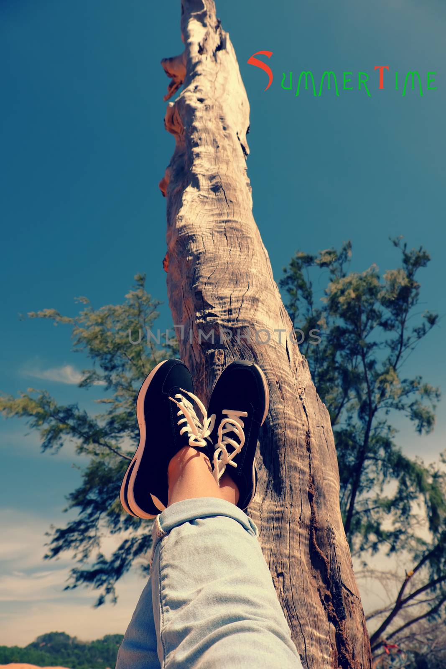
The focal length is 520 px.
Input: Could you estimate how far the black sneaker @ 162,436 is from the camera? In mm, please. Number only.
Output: 869
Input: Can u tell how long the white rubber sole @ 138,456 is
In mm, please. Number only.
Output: 259
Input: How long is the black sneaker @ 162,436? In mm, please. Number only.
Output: 271
